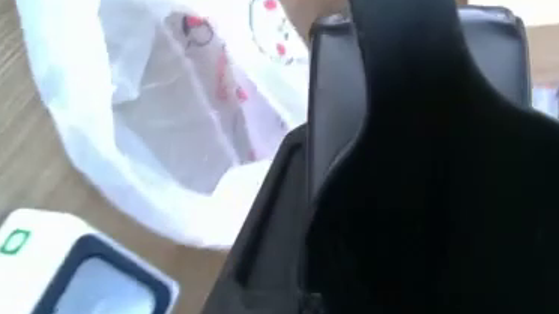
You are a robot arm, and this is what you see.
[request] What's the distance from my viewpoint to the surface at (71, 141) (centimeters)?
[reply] 37.0
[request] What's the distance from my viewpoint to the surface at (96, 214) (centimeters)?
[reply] 41.0
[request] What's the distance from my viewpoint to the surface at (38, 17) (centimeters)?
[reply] 34.6
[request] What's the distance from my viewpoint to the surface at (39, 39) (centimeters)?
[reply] 35.1
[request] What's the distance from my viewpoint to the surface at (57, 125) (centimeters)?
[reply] 37.5
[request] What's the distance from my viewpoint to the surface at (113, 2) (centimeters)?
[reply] 40.8
